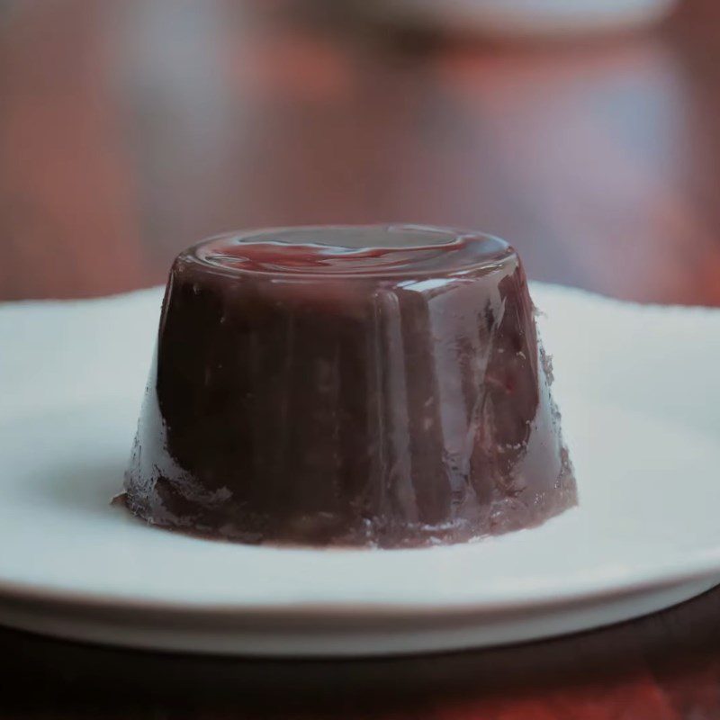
Is point (29, 422) farther from the camera than point (276, 274), or is it the other way around? Return JSON. Answer: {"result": "point (29, 422)"}
The dessert on plate seen at (348, 391) and point (679, 342): which of them is farther from the lens? Return JSON. Answer: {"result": "point (679, 342)"}
Point (565, 359) is how far from the camera (millimeters)? Return JSON. Answer: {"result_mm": 418}
Between point (276, 274) and the dessert on plate seen at (348, 391), what's the distance (millimeters)? Return JSON. Answer: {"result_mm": 22}
Between point (679, 342) and point (565, 359), what's the distance (millimeters)? Return JSON. Answer: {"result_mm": 23}
